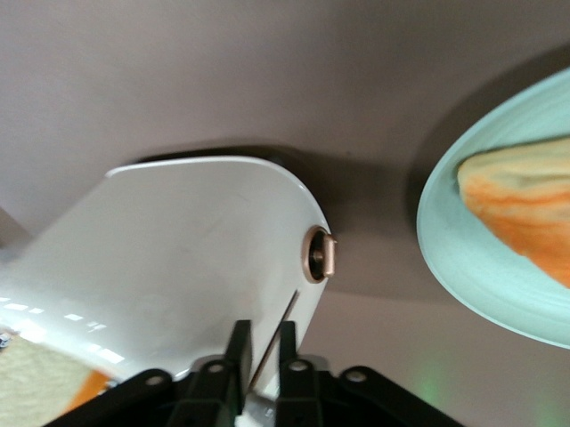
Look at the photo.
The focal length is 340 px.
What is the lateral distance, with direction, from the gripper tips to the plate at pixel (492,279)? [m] It's 0.147m to the right.
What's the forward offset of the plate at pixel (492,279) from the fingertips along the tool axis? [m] Roughly 0.077m.
